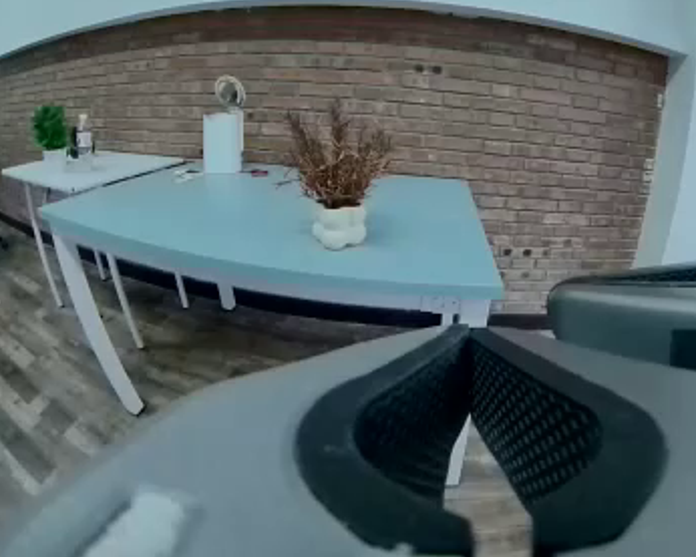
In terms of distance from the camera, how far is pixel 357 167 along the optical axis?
19.34 inches

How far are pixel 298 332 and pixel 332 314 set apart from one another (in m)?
0.18

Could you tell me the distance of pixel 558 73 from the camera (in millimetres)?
767

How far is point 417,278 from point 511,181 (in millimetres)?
845

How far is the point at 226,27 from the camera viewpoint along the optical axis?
106.6 cm

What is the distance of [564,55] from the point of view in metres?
0.72

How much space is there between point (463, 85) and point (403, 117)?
0.882 ft

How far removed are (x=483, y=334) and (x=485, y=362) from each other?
1.1cm

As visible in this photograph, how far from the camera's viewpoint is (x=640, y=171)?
835 millimetres

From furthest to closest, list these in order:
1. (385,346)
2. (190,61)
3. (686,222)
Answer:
(190,61), (686,222), (385,346)

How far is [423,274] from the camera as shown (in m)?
0.49

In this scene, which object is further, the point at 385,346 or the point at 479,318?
the point at 479,318

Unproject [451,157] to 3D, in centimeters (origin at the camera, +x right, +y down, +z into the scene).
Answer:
(38.4, -45.9, 106.1)

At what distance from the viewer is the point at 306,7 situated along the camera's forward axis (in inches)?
36.84

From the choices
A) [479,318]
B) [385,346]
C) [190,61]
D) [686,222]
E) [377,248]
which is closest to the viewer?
[385,346]

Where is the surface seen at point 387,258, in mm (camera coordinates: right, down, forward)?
(68, -34, 550)

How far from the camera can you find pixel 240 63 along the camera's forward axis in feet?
3.69

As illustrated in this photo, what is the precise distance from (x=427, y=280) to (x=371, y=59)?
0.96 meters

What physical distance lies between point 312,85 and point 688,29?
1.59 m

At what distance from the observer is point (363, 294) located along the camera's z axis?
515mm

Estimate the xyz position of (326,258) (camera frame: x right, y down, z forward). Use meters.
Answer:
(-0.037, -0.034, 0.560)

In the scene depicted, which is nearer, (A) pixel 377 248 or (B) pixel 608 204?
(A) pixel 377 248

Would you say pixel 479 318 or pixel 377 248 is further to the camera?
pixel 377 248
